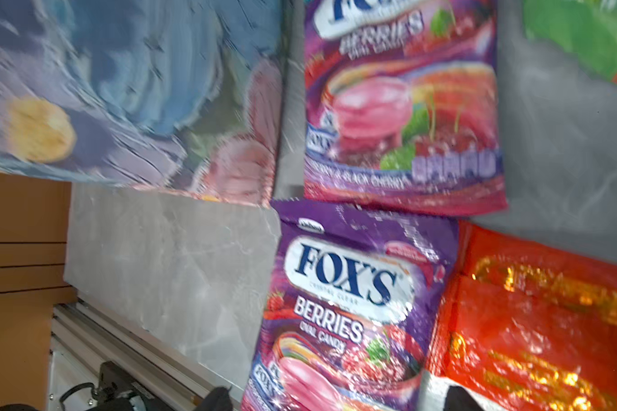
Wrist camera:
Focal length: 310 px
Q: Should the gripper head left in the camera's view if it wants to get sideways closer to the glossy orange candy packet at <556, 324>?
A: No.
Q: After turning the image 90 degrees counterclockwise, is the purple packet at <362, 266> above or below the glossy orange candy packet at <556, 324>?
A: Below.
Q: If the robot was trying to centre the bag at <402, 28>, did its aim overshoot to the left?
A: Yes.
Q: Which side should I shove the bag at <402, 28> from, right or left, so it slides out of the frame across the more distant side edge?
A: Right.
